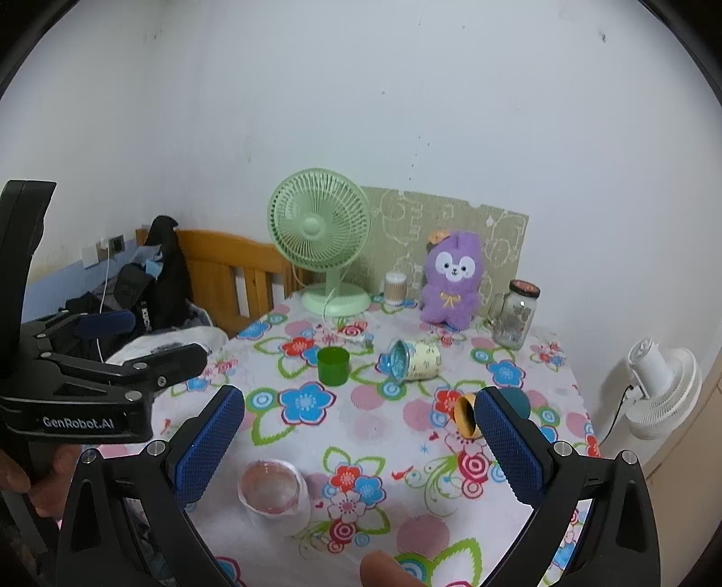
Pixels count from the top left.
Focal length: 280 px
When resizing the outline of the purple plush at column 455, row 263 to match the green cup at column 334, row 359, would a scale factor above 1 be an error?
Yes.
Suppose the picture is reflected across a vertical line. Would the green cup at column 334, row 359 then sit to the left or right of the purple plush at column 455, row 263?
Right.
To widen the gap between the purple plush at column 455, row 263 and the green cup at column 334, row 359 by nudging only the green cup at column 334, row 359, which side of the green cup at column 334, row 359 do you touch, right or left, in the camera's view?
Right.
